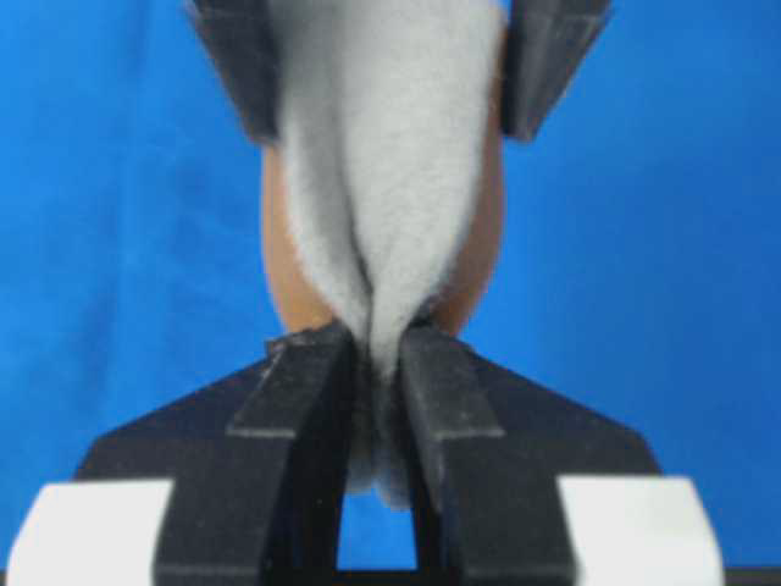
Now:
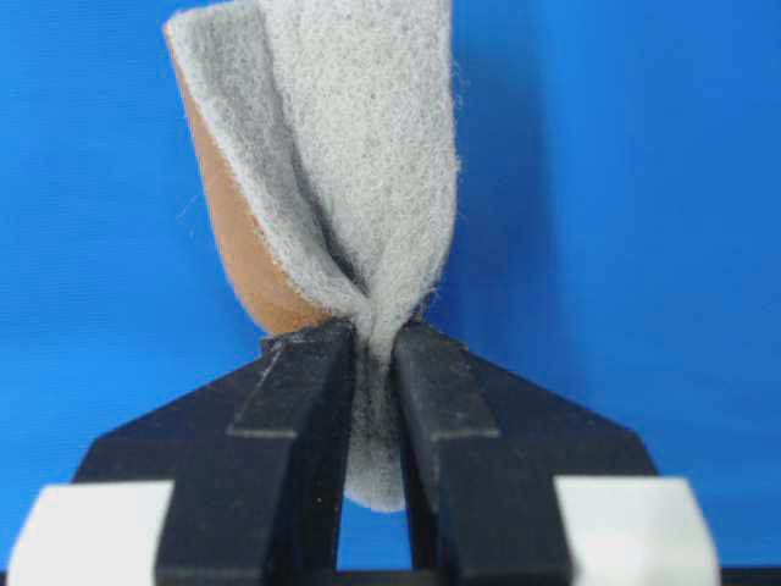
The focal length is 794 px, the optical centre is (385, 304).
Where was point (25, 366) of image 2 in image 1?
[360, 541]
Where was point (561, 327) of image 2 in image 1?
[735, 556]
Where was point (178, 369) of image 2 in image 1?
hidden
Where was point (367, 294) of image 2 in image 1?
moved
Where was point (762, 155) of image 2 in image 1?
out of view
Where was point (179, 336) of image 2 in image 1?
hidden
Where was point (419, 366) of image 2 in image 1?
on the gripper
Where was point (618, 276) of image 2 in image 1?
[773, 523]
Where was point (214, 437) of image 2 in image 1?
on the gripper
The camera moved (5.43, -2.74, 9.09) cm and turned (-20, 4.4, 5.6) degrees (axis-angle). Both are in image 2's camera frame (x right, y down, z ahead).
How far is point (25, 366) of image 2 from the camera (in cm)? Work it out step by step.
In image 1: (360, 541)
Lens distortion: small
Corrected for the turn = (360, 541) rotated by (20, -4.4, -5.6) degrees = (310, 262)
Shift in x = 310 - 25 = 285 px
Pixels from centre = 310 - 385 = -75 px
Depth = (focal length * move right - pixels from centre * move ahead) / shift = (794 * 5.43 - (-75) * 9.09) / 285 = (4311.42 - (-681.75)) / 285 = 4993.17 / 285 = 17.5 cm
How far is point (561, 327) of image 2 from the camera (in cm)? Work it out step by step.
In image 1: (735, 556)
Lens distortion: small
Corrected for the turn = (735, 556) rotated by (20, -4.4, -5.6) degrees = (660, 238)
Shift in x = 660 - 561 = 99 px
Pixels from centre = 660 - 385 = 275 px
Depth = (focal length * move right - pixels from centre * move ahead) / shift = (794 * 5.43 - 275 * 9.09) / 99 = (4311.42 - 2499.75) / 99 = 1811.67 / 99 = 18.3 cm
